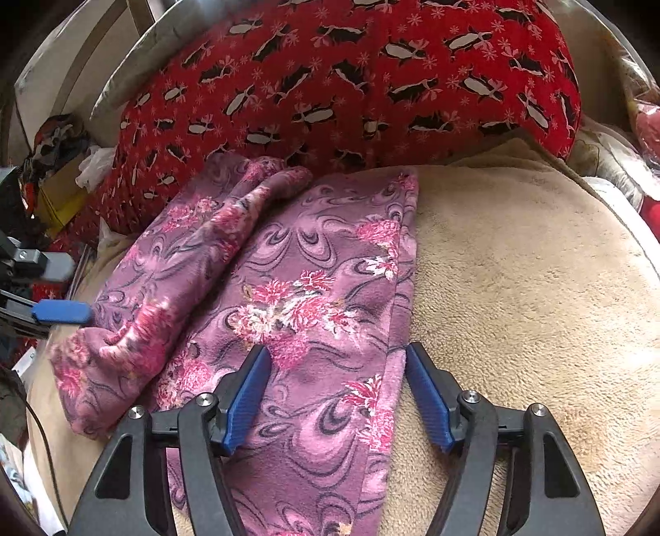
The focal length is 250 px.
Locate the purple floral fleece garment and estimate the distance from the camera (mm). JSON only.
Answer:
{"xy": [314, 289], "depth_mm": 137}

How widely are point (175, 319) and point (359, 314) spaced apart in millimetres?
103

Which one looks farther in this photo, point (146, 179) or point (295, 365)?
point (146, 179)

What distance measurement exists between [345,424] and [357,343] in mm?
37

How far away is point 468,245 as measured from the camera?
0.459 ft

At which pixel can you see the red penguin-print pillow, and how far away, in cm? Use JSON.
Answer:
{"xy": [351, 78], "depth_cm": 22.3}

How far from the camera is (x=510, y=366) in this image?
8.6 cm

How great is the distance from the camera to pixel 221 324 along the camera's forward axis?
13.2cm

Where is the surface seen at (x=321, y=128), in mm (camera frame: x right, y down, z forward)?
(-14, -191, 279)

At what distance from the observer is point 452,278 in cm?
12.9

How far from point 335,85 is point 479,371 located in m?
0.309

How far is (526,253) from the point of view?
11.9 cm

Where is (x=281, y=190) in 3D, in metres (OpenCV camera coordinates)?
(-0.042, -0.074, 0.196)

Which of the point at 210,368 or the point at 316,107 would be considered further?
the point at 316,107

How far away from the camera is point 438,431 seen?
0.226ft

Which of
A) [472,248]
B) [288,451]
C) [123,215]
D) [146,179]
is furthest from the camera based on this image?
[123,215]

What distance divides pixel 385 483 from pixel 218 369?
0.096 metres

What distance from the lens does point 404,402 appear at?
94 millimetres

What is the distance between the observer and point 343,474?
0.075 meters
